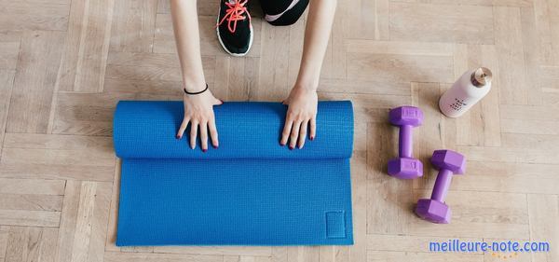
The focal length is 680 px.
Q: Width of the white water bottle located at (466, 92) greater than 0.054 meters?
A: Yes.
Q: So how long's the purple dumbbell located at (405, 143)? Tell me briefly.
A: 0.19 meters or so.
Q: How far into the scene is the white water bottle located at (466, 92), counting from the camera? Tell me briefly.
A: Estimated at 1.75 meters.
